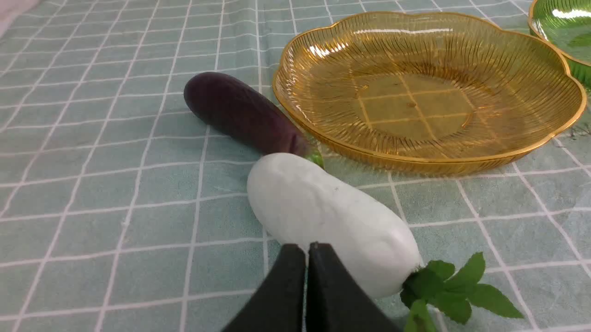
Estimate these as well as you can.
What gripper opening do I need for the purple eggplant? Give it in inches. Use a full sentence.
Measured across, the purple eggplant comes to 1.6 in.
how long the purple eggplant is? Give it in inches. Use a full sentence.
The real-world length of the purple eggplant comes to approximately 5.2 in.
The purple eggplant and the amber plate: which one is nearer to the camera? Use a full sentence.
Out of the purple eggplant and the amber plate, closest to the camera is the purple eggplant.
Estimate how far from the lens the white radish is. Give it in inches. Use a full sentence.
Measured from the camera, the white radish is 8.4 in away.
